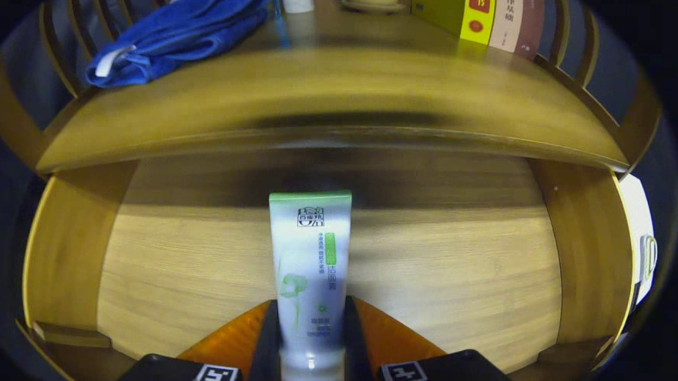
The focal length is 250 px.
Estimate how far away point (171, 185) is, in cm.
27.7
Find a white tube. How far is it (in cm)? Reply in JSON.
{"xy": [310, 279], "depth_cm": 12.2}
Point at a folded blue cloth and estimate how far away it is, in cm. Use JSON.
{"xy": [182, 33], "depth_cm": 14.7}
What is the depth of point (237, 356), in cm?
7.9
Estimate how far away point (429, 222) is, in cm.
21.9
